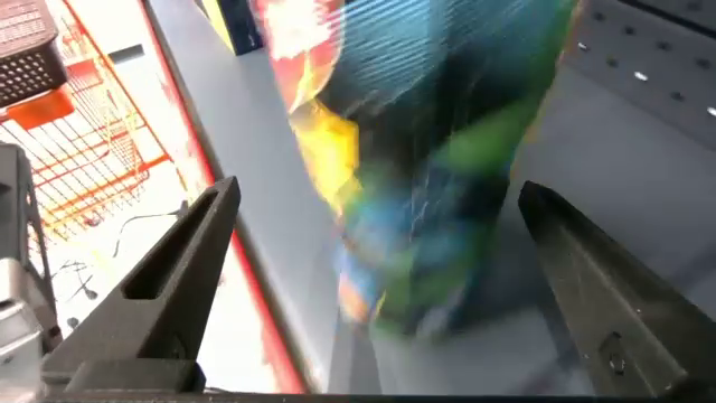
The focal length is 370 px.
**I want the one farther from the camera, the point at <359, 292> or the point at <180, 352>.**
The point at <359, 292>.

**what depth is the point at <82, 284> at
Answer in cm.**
Close to 122.5 cm.

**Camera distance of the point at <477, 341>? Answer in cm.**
Close to 18.4 cm.

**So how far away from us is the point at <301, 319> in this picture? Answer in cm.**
Roughly 19.7 cm.

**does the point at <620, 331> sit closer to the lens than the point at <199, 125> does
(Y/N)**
Y.

